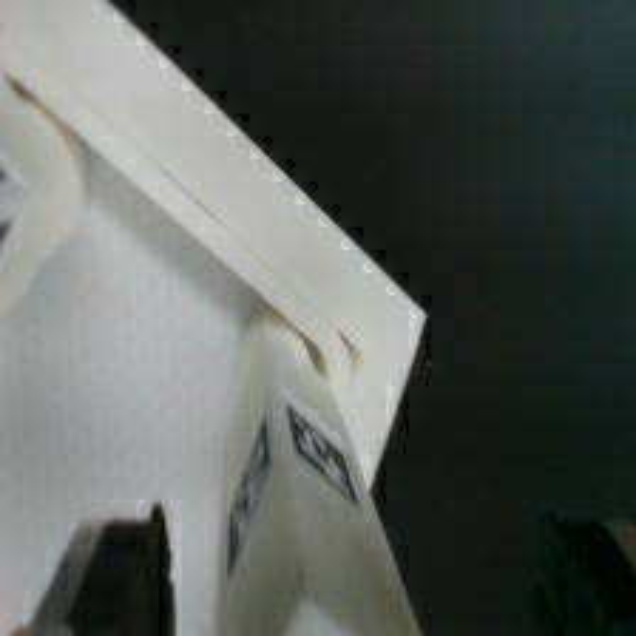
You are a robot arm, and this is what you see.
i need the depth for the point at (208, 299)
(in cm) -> 19.4 cm
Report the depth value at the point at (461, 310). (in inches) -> 8.6 in
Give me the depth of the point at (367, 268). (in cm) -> 17.8 cm
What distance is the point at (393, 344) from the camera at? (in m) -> 0.184 m
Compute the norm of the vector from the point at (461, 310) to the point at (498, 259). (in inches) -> 0.9 in
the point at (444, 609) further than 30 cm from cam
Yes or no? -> No
